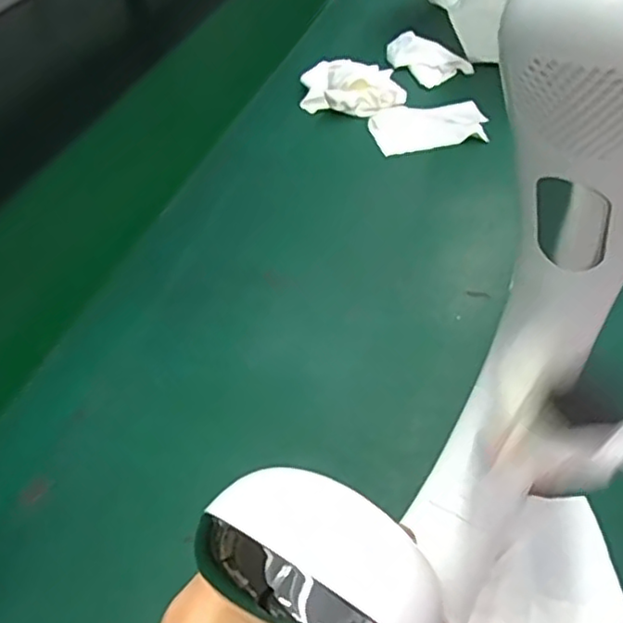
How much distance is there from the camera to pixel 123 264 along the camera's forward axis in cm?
43.0

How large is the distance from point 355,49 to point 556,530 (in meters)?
0.502

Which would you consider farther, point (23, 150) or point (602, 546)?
point (23, 150)

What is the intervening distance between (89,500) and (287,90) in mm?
413

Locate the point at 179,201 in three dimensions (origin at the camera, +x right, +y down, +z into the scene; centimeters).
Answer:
(-10.0, -8.3, 48.6)

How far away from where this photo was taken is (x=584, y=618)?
0.259 meters

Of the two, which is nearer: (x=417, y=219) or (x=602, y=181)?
(x=602, y=181)

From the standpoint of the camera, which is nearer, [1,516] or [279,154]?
[1,516]

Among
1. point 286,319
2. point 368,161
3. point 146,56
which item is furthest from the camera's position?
point 146,56

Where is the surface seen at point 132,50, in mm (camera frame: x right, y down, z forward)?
(-528, -768, 1899)

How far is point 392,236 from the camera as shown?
44.4 centimetres

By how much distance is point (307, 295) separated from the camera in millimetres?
414

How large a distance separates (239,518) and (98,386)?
0.827 feet

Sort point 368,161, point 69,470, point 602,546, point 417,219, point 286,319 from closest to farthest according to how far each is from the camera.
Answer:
1. point 602,546
2. point 69,470
3. point 286,319
4. point 417,219
5. point 368,161

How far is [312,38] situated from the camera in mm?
633

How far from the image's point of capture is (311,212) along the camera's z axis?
47.6 centimetres

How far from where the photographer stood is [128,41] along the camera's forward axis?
74.21 inches

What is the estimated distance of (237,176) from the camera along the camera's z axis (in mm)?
508

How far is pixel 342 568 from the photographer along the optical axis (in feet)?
0.357

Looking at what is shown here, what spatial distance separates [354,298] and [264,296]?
0.189 ft

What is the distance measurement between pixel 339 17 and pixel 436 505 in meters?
0.565

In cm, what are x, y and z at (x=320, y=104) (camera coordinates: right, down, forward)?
(0.8, -18.0, 56.0)

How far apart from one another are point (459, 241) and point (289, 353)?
139 mm
